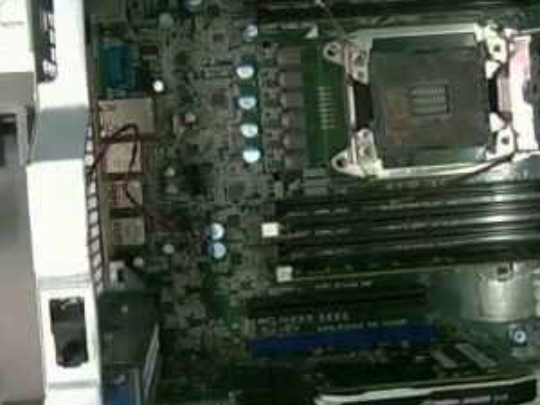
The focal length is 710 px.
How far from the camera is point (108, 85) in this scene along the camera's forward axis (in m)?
0.342

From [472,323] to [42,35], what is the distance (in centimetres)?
26.0

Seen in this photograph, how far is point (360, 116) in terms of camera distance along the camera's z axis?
35.9cm

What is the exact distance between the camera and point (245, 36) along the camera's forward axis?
352mm

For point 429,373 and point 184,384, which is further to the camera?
point 184,384

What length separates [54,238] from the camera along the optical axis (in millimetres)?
203

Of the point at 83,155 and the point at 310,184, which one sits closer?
the point at 83,155

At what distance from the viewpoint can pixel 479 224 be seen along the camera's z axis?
14.47 inches

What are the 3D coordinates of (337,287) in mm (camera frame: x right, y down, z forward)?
(33, 41, 366)

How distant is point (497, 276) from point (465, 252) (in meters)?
0.021

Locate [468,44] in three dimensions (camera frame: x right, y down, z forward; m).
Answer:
(0.101, -0.081, 0.361)

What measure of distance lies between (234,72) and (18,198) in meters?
0.129

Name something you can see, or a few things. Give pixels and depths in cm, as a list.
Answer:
- socket (431, 99): 36.1 cm

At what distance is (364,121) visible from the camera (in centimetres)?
36.0

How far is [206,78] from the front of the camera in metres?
0.354

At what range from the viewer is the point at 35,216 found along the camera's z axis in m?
0.203

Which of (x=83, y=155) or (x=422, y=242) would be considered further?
(x=422, y=242)

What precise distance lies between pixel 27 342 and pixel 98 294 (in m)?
0.177
